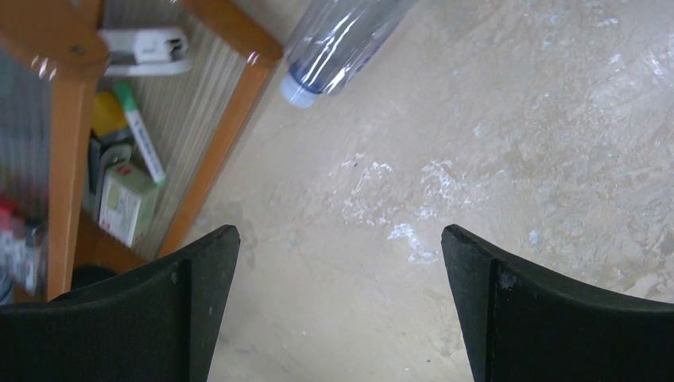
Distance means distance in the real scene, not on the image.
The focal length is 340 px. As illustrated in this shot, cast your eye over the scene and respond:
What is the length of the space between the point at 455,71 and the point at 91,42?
236mm

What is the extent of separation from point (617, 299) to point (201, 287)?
113 mm

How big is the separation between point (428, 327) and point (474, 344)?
1.140 ft

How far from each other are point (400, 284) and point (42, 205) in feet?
1.163

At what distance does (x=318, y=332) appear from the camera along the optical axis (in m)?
0.529

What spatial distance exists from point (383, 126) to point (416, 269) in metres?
0.172

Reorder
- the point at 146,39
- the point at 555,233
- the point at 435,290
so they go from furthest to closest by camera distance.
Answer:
the point at 435,290 → the point at 555,233 → the point at 146,39

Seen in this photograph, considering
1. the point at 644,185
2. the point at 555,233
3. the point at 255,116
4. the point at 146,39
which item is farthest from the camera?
the point at 255,116

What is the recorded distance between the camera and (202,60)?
326 millimetres

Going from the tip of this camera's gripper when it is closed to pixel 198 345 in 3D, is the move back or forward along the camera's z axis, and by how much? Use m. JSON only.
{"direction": "back", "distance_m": 0.041}

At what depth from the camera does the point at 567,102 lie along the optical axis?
0.250 meters

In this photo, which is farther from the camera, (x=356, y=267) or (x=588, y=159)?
(x=356, y=267)

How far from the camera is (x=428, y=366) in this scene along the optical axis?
48.2cm

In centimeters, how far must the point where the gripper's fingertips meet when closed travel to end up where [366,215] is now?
22.3

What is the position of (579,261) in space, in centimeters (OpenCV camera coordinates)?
(22.0, 6.1, 31.5)

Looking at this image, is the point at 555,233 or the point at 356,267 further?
the point at 356,267

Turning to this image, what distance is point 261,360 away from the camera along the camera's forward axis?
0.644 meters

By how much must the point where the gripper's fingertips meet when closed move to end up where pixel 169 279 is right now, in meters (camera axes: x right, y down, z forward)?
(-0.045, 0.007, -0.058)

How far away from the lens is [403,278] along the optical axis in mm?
404

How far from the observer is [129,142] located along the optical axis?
1.311ft

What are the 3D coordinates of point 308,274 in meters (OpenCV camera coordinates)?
(-0.046, 0.106, 0.459)

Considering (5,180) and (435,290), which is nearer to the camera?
(5,180)

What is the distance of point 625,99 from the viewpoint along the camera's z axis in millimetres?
236

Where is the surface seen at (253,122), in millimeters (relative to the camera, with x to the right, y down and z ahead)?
(-93, -75, 356)

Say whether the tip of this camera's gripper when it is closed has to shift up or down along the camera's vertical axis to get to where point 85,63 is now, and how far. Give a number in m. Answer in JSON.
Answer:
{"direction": "up", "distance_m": 0.084}

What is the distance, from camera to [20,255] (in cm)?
31.8
